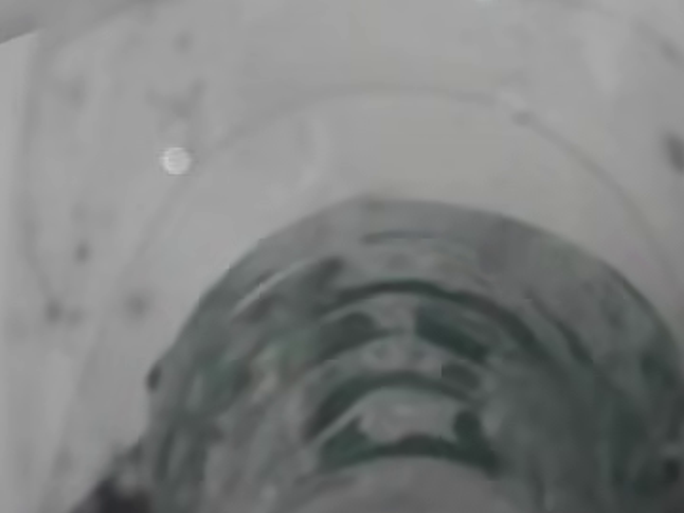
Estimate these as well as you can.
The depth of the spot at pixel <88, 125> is 33.0 cm.
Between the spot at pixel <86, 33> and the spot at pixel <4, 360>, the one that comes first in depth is the spot at pixel <4, 360>.
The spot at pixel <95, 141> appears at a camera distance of 32.3 cm.
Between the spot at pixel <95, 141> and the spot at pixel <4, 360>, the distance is 9.2 cm.
